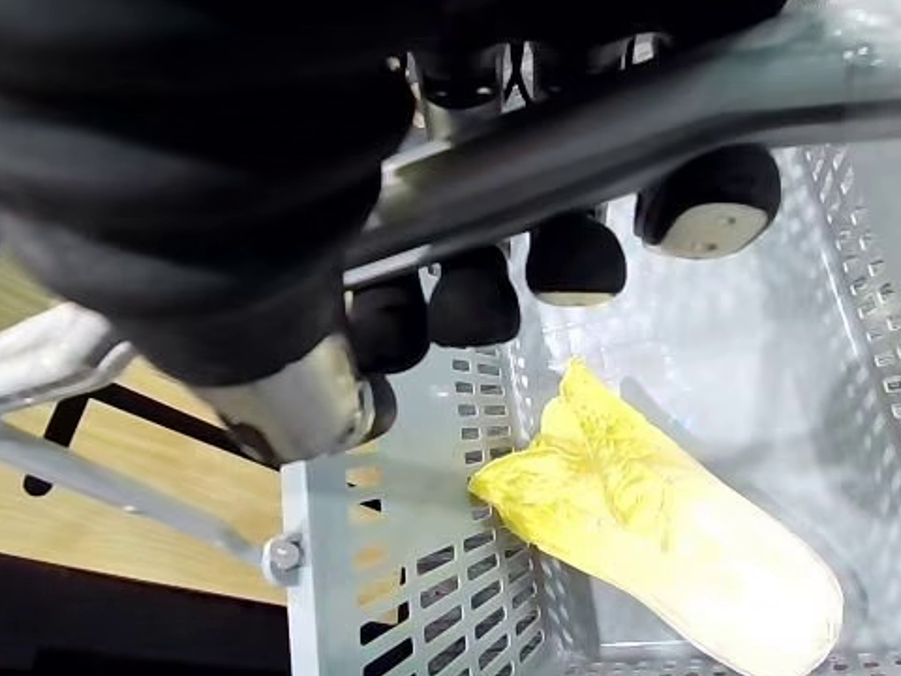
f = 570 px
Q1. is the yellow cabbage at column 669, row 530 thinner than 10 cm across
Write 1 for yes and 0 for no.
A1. 1

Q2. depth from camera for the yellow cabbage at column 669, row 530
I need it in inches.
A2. 11.3 in

